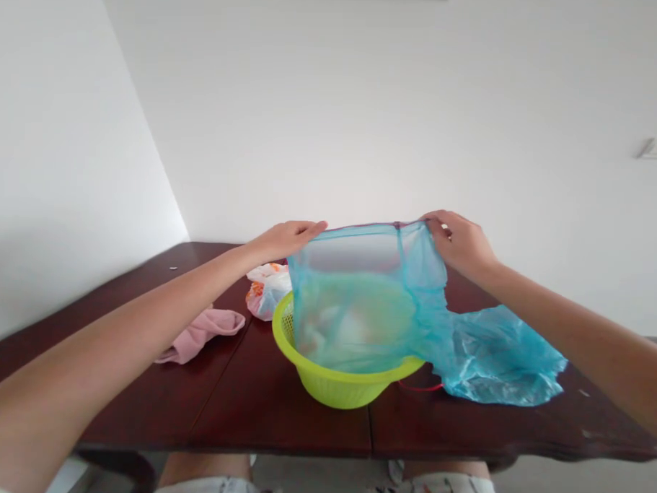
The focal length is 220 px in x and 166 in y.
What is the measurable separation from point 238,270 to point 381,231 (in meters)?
0.253

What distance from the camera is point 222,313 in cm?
58.5

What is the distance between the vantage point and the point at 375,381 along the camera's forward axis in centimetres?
28.1

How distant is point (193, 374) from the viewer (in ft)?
1.709

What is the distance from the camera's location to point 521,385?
1.518 feet

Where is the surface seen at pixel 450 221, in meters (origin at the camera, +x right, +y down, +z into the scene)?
(0.193, -0.052, 0.343)

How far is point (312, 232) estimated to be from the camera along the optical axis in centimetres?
38.3

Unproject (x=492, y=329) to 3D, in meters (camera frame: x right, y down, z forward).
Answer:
(0.423, 0.283, 0.567)

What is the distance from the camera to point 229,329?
1.792 feet

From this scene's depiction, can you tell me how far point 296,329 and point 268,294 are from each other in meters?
0.216

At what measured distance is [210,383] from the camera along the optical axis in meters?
0.518

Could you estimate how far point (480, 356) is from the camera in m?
0.511

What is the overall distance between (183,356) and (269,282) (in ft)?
0.861

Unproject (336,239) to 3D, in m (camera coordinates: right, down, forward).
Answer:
(0.015, -0.018, 0.419)

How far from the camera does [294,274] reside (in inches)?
16.78
